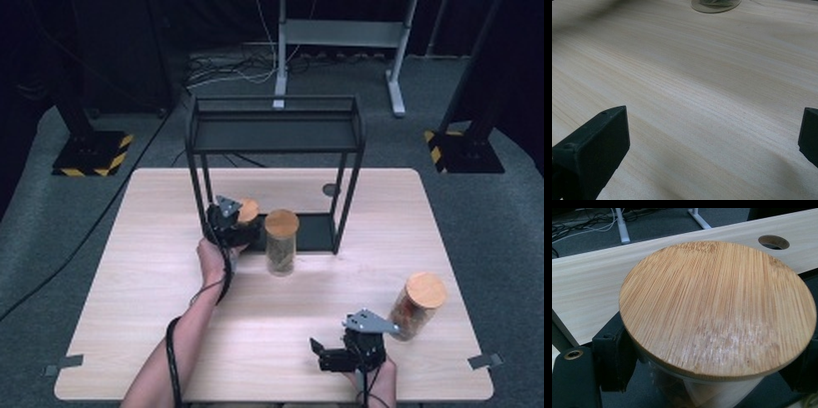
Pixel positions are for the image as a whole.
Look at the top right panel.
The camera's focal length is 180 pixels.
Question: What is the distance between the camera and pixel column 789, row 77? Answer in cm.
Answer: 14.0 centimeters

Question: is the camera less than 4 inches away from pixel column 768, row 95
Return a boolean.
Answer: false

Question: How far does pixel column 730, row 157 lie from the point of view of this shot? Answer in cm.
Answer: 11.1 centimeters

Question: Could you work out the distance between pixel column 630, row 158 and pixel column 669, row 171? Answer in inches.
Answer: 1.1 inches

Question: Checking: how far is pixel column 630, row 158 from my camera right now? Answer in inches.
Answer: 4.8 inches

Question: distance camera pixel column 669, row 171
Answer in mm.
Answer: 113 millimeters

